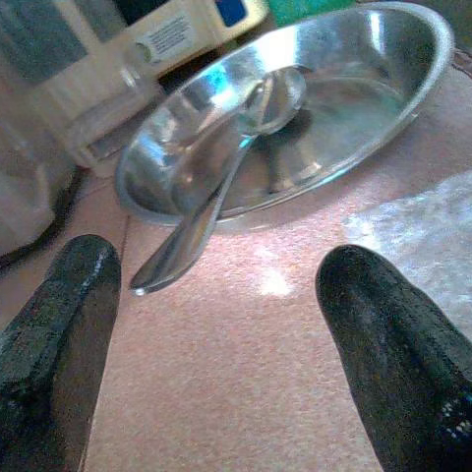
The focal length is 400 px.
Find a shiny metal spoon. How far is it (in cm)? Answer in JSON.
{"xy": [272, 103], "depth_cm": 22.5}
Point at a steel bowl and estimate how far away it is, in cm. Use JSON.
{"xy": [371, 59], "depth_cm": 20.2}
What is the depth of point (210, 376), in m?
0.139
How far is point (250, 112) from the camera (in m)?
0.234
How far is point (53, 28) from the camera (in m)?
0.252
